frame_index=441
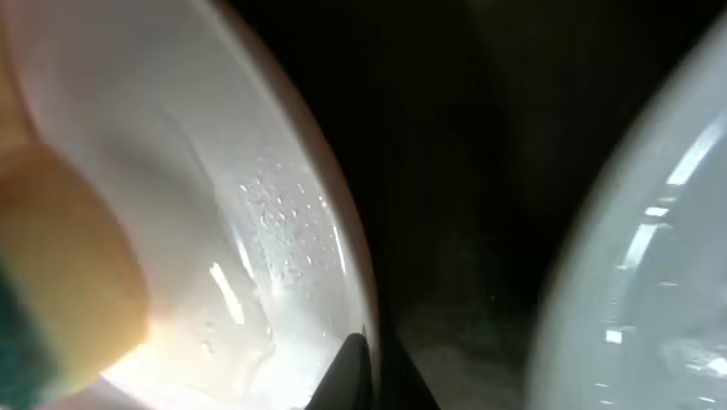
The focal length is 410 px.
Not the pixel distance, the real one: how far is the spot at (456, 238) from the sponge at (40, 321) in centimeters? 11.4 cm.
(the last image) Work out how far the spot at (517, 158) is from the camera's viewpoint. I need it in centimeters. 7.9 cm.
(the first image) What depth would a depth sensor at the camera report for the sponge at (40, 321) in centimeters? 11.2 cm.
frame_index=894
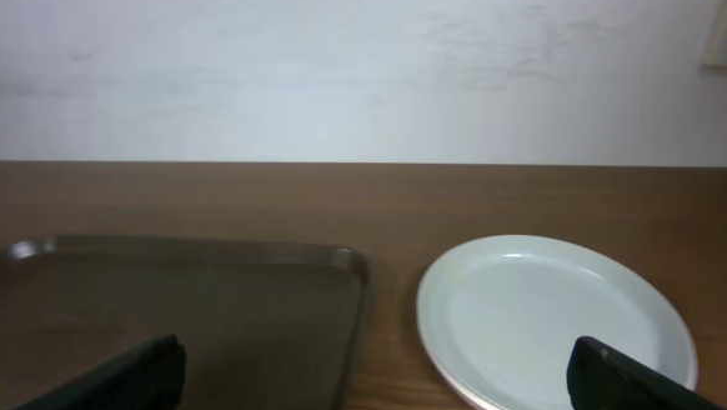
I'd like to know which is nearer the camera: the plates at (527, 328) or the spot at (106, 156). The plates at (527, 328).
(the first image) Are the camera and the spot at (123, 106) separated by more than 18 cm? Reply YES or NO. NO.
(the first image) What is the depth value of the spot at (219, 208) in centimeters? 10.6 cm.
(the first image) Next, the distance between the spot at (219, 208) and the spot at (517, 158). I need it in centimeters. 7.4 cm.
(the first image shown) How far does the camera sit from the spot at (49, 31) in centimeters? 10.7 cm.
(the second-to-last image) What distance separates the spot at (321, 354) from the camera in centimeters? 10.7 cm.
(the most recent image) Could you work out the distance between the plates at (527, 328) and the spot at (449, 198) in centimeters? 23.3 cm.
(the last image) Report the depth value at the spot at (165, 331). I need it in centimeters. 34.1 cm.
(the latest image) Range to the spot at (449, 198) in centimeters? 52.0 cm.
